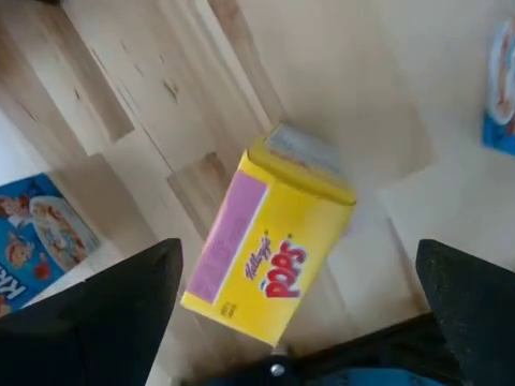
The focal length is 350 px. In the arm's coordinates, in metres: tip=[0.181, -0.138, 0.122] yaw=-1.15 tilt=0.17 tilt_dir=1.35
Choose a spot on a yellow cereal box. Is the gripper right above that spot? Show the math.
Yellow cereal box: pixel (290, 198)
Going straight down, the gripper lands at: (307, 236)
Gap right in the picture ≈ -0.007 m
Gap up in the picture ≈ 0.014 m
Picture right, in the arm's axes = (cos(yaw), sin(yaw)) = (cos(-1.15), sin(-1.15)) = (0.408, -0.913)
Picture up, in the arm's axes = (-sin(yaw), cos(yaw)) = (0.913, 0.408)
Move = gap right × picture right + gap up × picture up = -0.007 × (0.408, -0.913) + 0.014 × (0.913, 0.408) = (0.010, 0.012) m
New position = tip + move = (0.181, -0.138) + (0.010, 0.012) = (0.191, -0.126) m
Distance to move = √(0.010² + 0.012²) = 0.016 m
Lined up (within 0.02 m)? 0.016 < 0.02, so yes
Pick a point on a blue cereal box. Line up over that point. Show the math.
Blue cereal box: pixel (9, 235)
Going straight down, the gripper lands at: (307, 236)
Gap right in the picture ≈ -0.189 m
Gap up in the picture ≈ -0.031 m
Picture right, in the arm's axes = (cos(yaw), sin(yaw)) = (cos(-1.15), sin(-1.15)) = (0.408, -0.913)
Picture up, in the arm's axes = (-sin(yaw), cos(yaw)) = (0.913, 0.408)
Move = gap right × picture right + gap up × picture up = -0.189 × (0.408, -0.913) + (-0.031) × (0.913, 0.408) = (-0.105, 0.160) m
New position = tip + move = (0.181, -0.138) + (-0.105, 0.160) = (0.076, 0.022) m
Distance to move = √((-0.105)² + 0.160²) = 0.191 m
Lined up to begin with (within 0.02 m)? 0.191 ≥ 0.02, so no
